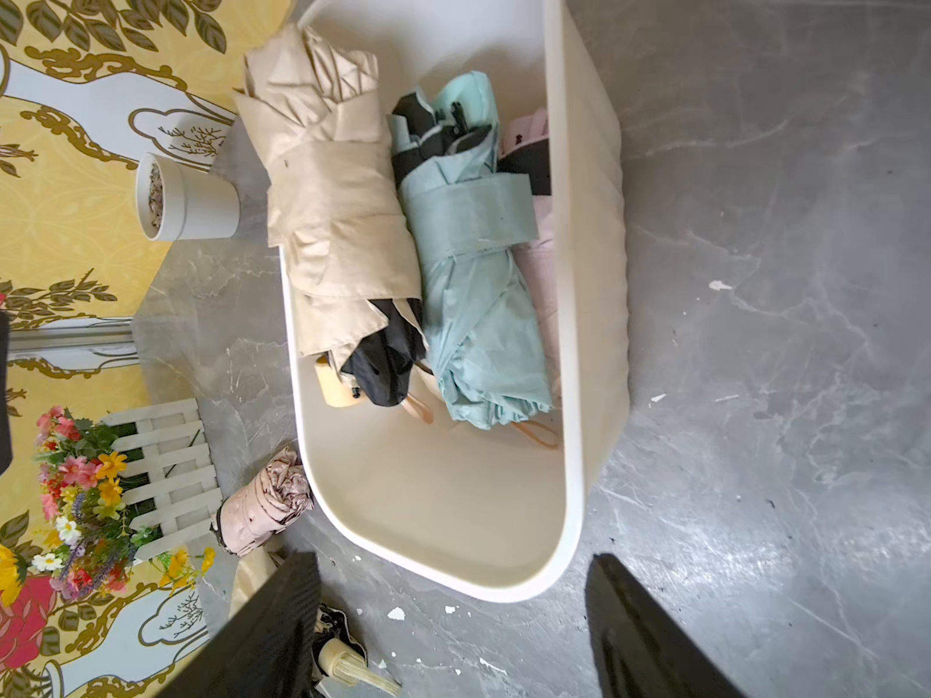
- How far must the end effector move forward until its tips are level with the light blue umbrella @ (469,207) (mm)?
- 133 millimetres
- How far must the end effector move forward until its tips are level with the tan fabric umbrella @ (311,110) (mm)?
- 132 millimetres
- Side offset from my fingertips to the tan fabric umbrella @ (311,110) (mm)?
- 58 millimetres to the left
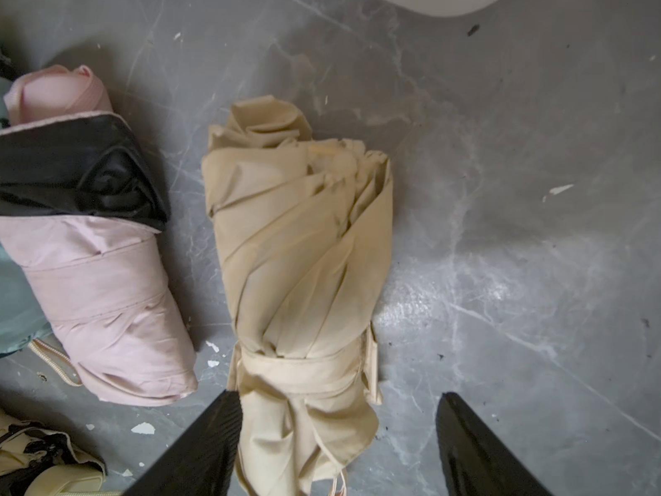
- How far must the end effector move forward until its tips are level with the tan fabric umbrella @ (298,196) (mm)?
- 34 millimetres
- Side offset from my fingertips to the tan fabric umbrella @ (298,196) (mm)?
- 13 millimetres to the left
